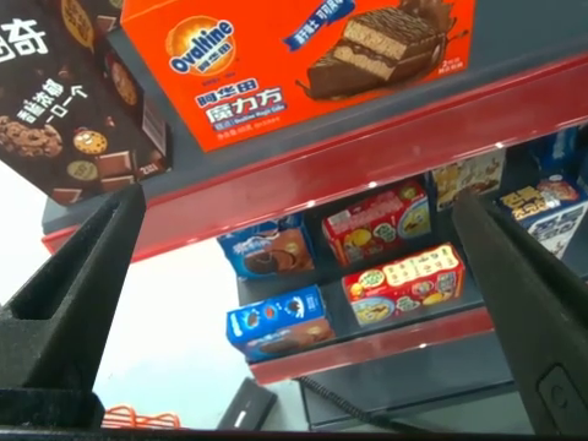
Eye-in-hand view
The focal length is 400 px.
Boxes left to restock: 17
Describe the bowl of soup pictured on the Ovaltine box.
The Ovaltine box shows a chocolate-coated layered snack, not a bowl of soup.

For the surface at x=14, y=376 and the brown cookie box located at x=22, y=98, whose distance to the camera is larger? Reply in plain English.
As for the surface at x=14, y=376 and the brown cookie box located at x=22, y=98, the farther away is the brown cookie box located at x=22, y=98.

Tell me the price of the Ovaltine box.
Can't tell from the photo.

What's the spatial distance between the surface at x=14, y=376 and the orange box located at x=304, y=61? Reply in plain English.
The distance separating the surface at x=14, y=376 and the orange box located at x=304, y=61 is roughly 0.184 m.

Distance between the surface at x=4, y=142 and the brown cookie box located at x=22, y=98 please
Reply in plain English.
The distance of the surface at x=4, y=142 from the brown cookie box located at x=22, y=98 is about 0.034 m.

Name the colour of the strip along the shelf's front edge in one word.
Red

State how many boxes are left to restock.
17 boxes

